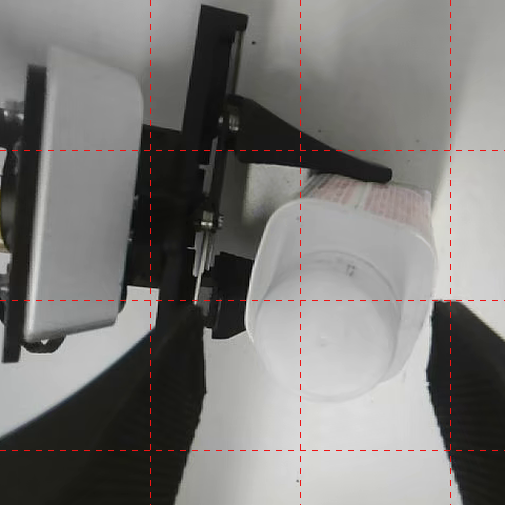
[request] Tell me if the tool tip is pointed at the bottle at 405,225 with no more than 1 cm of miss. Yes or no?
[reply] No
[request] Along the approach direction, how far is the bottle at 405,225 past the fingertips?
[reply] 4.4 cm
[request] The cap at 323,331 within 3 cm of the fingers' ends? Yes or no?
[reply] Yes
